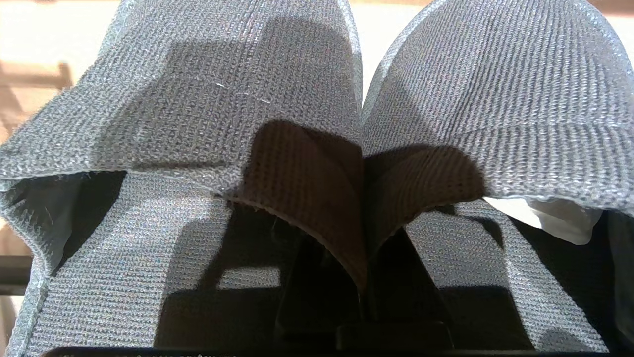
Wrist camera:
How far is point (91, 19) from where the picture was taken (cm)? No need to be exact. 46 cm.
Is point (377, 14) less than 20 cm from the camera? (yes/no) No.
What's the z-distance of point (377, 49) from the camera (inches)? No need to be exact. 18 in.
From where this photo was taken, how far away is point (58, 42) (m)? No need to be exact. 0.46 m.
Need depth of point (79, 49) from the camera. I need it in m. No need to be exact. 0.47 m.
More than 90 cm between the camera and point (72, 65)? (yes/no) No.
